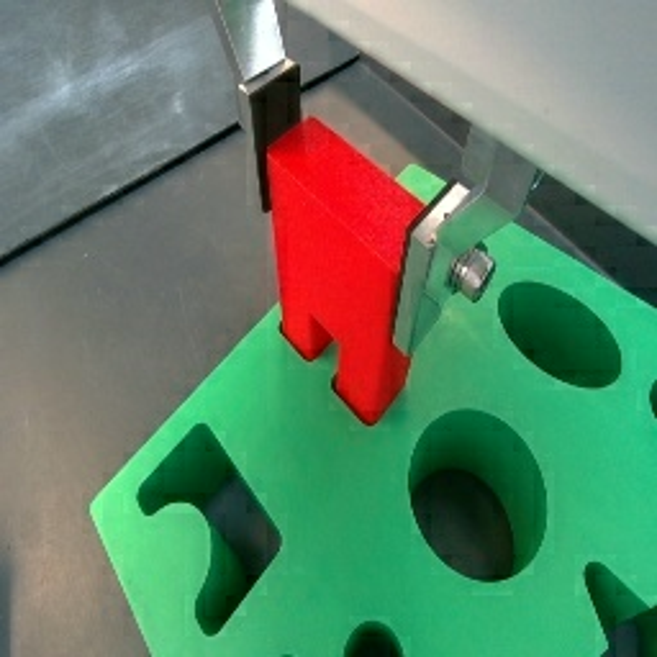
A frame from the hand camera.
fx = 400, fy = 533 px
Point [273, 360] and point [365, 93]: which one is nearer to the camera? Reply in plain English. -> In the comparison between point [273, 360] and point [365, 93], the closer to the camera is point [273, 360].
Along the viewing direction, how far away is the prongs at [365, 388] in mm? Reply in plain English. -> The photo places the prongs at [365, 388] at a depth of 169 millimetres.
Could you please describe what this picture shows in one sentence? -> A gripper with metal fingers holds a red block at a matching slot in a green board that has several other shaped holes, resting on a grey surface.
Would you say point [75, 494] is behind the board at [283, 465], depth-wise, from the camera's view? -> yes
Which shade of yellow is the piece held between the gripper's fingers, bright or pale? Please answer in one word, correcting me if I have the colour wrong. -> Red
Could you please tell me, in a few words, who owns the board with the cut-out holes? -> Can't tell from the photo.
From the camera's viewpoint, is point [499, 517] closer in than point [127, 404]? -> yes
